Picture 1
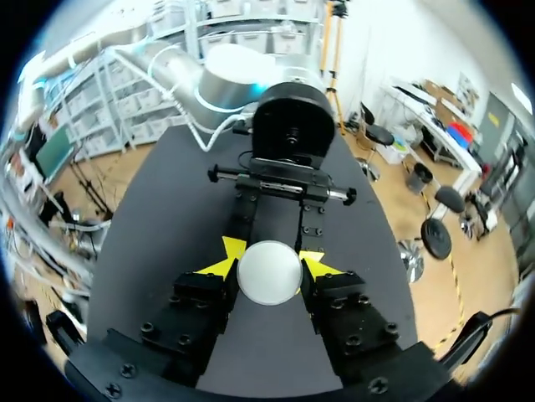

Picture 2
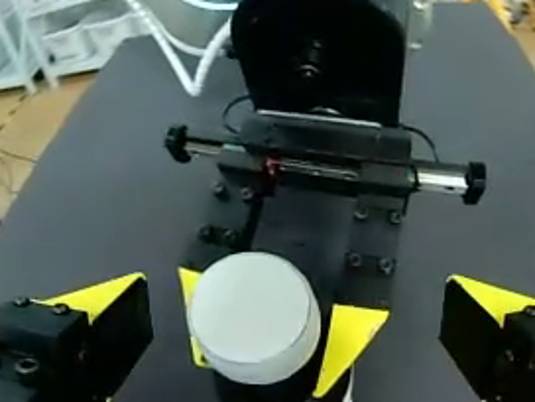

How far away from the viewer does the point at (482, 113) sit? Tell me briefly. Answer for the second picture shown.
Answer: Estimated at 16.6 inches.
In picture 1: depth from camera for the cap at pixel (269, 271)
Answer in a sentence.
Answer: That's 3.5 inches.
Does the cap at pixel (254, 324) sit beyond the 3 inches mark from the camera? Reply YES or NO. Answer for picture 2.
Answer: YES.
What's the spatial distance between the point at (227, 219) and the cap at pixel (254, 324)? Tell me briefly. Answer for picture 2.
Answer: About 2.5 inches, straight-line.
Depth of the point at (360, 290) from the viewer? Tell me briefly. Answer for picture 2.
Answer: Depth: 5.8 inches.
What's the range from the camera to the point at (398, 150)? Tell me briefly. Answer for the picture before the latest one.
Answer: 63.2 inches.
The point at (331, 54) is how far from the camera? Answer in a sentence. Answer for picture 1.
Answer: I'd estimate 54.4 inches.
